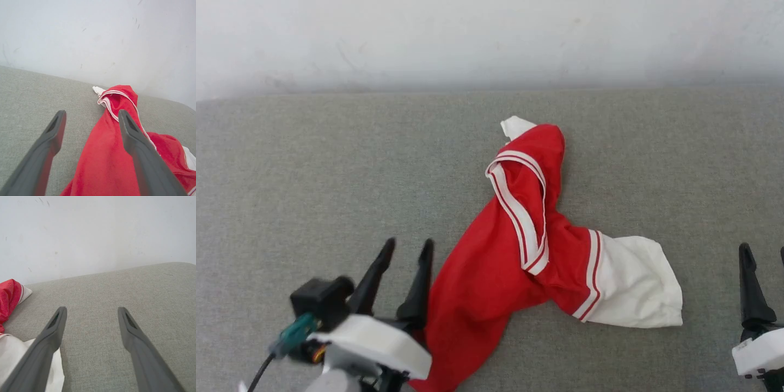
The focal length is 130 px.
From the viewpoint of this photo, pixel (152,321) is 0.228 metres away.
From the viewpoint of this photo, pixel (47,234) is 0.438 metres away.
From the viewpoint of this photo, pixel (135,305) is 0.263 metres away.
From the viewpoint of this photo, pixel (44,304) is 0.297 metres away.
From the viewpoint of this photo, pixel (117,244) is 0.476 metres away.
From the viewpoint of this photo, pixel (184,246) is 0.494 metres away.
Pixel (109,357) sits 0.186 metres from the camera.
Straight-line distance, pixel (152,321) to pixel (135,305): 0.046 metres.
